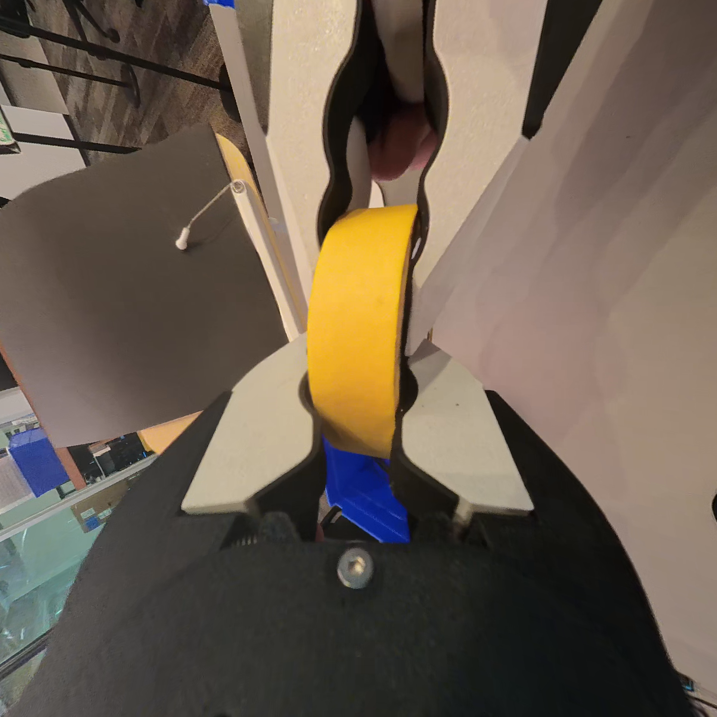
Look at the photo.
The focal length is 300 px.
viewer distance to the surface at (24, 633) ... 141.5 inches
depth at the yellow tape roll @ (359, 337) ... 3.1 inches
the surface at (64, 440) distance from lens ... 16.8 inches
the surface at (673, 114) observed depth ... 8.8 inches
distance camera to the surface at (696, 70) ... 8.2 inches
estimated depth of the surface at (29, 608) ... 144.7 inches
which nearer the surface at (548, 213) vs the surface at (63, 558) ... the surface at (548, 213)
